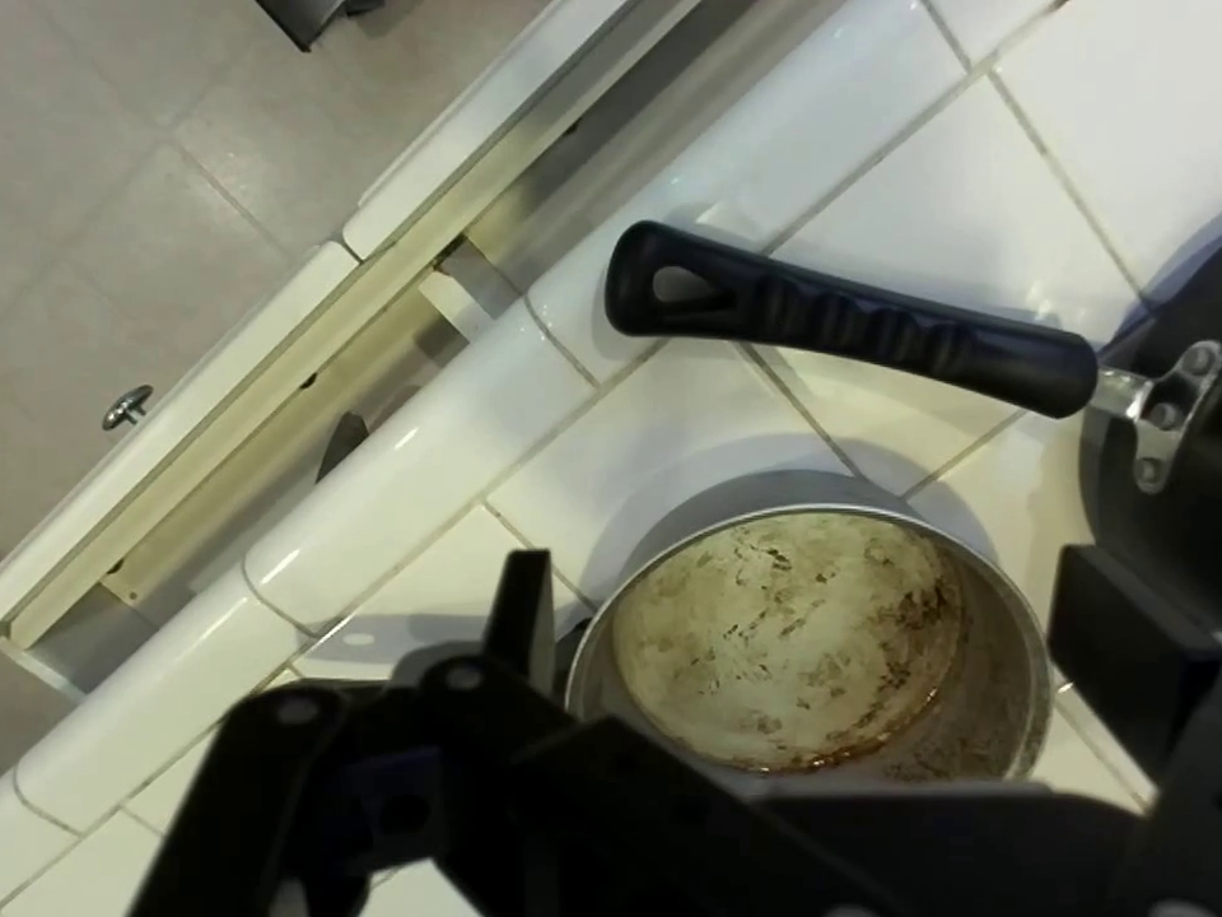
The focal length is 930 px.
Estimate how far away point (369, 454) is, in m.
0.35
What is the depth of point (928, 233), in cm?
30.9
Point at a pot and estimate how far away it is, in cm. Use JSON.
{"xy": [811, 641], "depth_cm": 37.0}
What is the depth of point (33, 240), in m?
1.32
